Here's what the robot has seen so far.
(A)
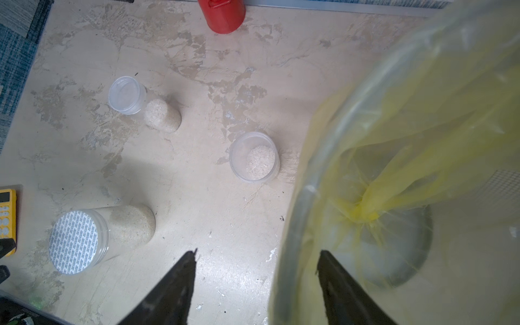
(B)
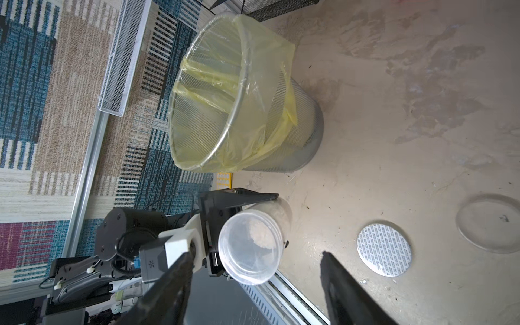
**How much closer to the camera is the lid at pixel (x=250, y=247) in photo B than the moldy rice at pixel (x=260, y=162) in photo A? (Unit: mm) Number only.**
91

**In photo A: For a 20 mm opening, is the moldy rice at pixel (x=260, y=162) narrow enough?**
no

